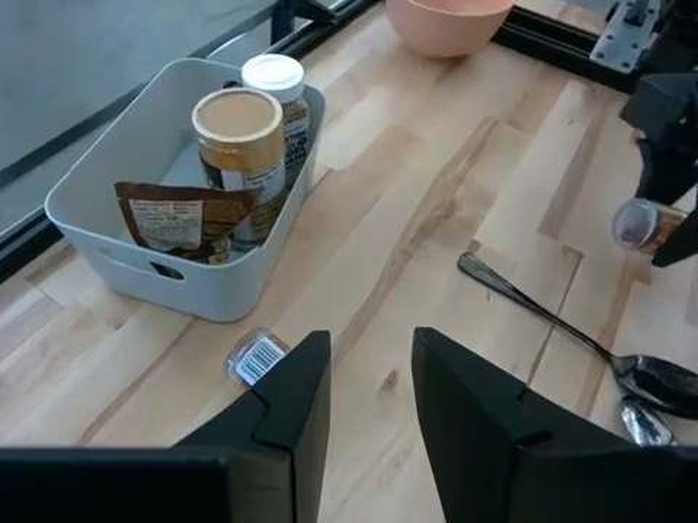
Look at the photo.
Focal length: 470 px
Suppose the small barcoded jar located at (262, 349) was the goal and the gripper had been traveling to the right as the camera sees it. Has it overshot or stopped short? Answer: overshot
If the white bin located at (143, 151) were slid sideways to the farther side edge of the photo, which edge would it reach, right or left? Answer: right
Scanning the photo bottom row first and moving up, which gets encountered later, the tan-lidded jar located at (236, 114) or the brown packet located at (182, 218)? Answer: the tan-lidded jar
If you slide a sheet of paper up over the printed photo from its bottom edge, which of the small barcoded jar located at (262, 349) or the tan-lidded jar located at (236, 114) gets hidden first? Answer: the small barcoded jar
